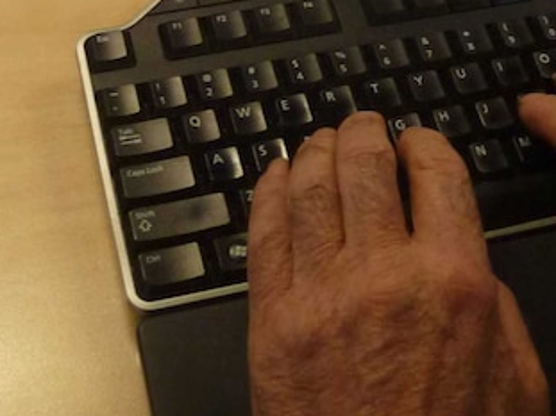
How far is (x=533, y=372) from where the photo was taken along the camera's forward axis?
0.43m

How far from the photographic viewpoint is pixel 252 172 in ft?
1.58

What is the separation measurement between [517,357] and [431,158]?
10cm

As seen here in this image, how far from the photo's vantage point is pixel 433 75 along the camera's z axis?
0.50 meters

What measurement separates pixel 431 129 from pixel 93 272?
171 mm

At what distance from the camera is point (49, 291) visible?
1.59 ft

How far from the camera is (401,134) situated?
48 cm

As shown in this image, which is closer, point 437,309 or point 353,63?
point 437,309

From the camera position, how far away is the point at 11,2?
57 centimetres

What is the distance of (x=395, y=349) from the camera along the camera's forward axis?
421mm

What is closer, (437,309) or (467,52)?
(437,309)

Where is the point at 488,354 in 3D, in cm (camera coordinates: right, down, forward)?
(9, 6, 42)

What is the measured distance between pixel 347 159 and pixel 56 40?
186 mm

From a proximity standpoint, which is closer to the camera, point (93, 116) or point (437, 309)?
point (437, 309)

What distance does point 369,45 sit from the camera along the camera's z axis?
1.68ft

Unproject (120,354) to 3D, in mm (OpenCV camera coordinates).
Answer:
(-68, 65, 468)

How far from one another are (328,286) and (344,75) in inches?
4.6

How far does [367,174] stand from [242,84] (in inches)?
3.3

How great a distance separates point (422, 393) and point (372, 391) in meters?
0.02

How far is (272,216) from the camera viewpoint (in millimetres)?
457

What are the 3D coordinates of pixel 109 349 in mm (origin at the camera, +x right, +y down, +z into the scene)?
(-73, 62, 470)
